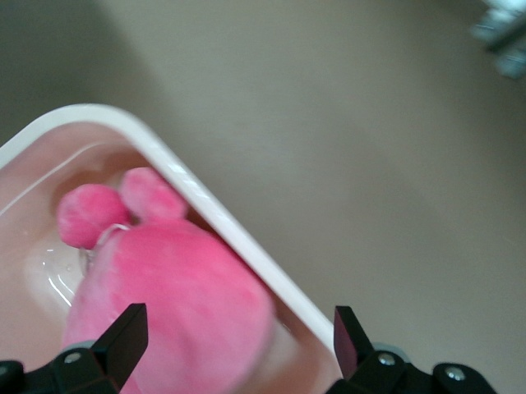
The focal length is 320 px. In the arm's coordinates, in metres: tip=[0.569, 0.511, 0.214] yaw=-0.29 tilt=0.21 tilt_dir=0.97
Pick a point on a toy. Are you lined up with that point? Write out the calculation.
Toy: at (210, 309)
Spot straight below the gripper: (243, 286)
Gap right in the picture: about -0.024 m
Gap up in the picture: about -0.015 m
Picture right, in the arm's axes = (cos(yaw), sin(yaw)) = (cos(-0.29), sin(-0.29)) = (0.958, -0.286)
Picture up, in the arm's axes = (-sin(yaw), cos(yaw)) = (0.286, 0.958)
Move = gap right * picture right + gap up * picture up = -0.024 * (0.958, -0.286) + (-0.015) * (0.286, 0.958) = (-0.027, -0.008) m
Goal = tip + move = (0.569, 0.511) + (-0.027, -0.008) = (0.542, 0.503) m
Distance to move = sqrt((-0.027)^2 + (-0.008)^2) = 0.028 m
Lined up (within 0.02 m)? 0.028 >= 0.02, so no
